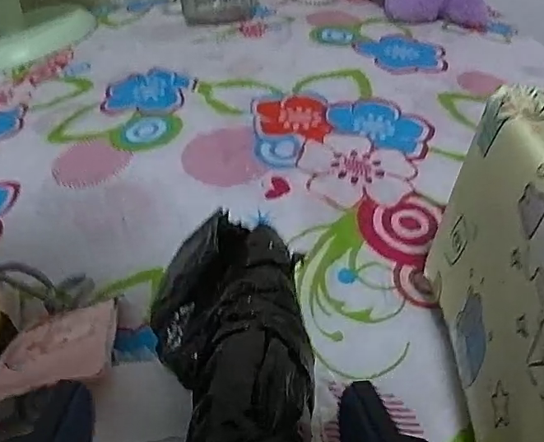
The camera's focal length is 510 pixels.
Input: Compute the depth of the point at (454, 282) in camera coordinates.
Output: Somewhere near 17.9 cm.
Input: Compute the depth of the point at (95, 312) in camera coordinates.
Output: Somewhere near 17.3 cm.
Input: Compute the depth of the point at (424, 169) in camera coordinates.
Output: Somewhere near 28.5 cm.
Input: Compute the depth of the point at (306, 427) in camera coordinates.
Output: Somewhere near 10.2 cm.
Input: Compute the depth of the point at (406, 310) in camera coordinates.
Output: Somewhere near 20.7 cm.
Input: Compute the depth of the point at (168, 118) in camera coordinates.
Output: Somewhere near 33.8 cm.
